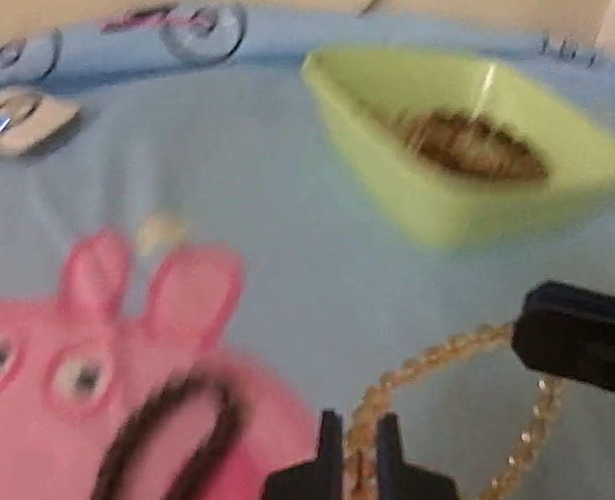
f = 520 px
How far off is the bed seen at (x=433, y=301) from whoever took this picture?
23.7 cm.

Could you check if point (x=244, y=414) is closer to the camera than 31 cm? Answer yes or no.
Yes.

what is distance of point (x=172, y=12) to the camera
37.8 cm.

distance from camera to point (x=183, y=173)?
29.1 cm.

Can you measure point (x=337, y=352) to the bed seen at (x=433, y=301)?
5.8 cm.

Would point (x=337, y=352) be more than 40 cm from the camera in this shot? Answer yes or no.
No.

